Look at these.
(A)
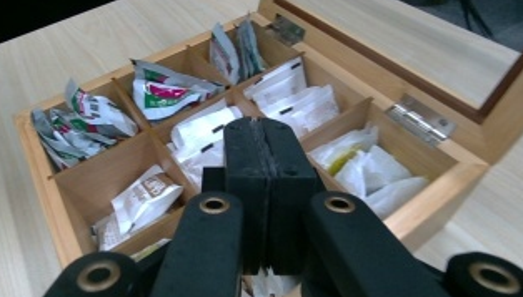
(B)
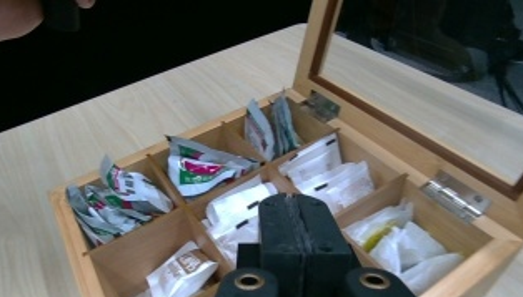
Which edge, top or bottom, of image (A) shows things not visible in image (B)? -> bottom
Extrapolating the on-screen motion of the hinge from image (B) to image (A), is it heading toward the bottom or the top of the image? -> the top
